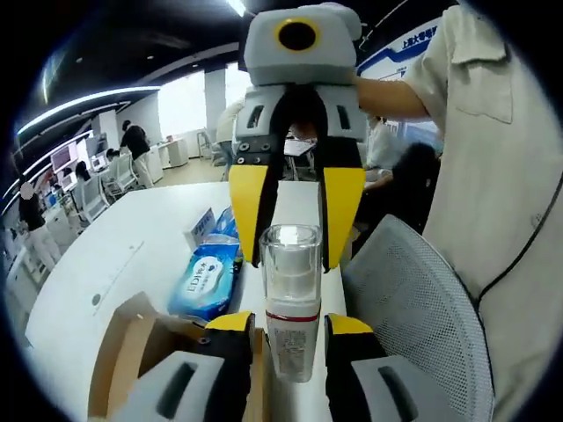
<question>Now determine: the spot at <284, 286> or the spot at <418, 335>, which is farther from the camera?
[A] the spot at <284, 286>
[B] the spot at <418, 335></question>
<answer>B</answer>
<question>Which sits closer to the camera, the spot at <408, 355> or the spot at <208, 229>, in this frame?
[A] the spot at <208, 229>
[B] the spot at <408, 355></question>
<answer>B</answer>
<question>Which object has the greater depth, the spot at <131, 233> or the spot at <424, 243>?
[A] the spot at <424, 243>
[B] the spot at <131, 233></question>
<answer>B</answer>
<question>Depth of the spot at <186, 115> from the viewer?
[A] 339.2 cm
[B] 680.7 cm</question>
<answer>A</answer>
<question>What's the straight distance from the spot at <418, 335> over to the spot at <424, 243>?
[A] 9.6 cm
[B] 13.6 cm</question>
<answer>B</answer>
<question>Work out how far the spot at <408, 355> is from the spot at <284, 286>.
[A] 24.7 cm
[B] 35.7 cm</question>
<answer>A</answer>
<question>what is distance between the spot at <186, 115> and the spot at <208, 229>
[A] 470.2 cm
[B] 794.0 cm
[C] 1340.8 cm</question>
<answer>A</answer>
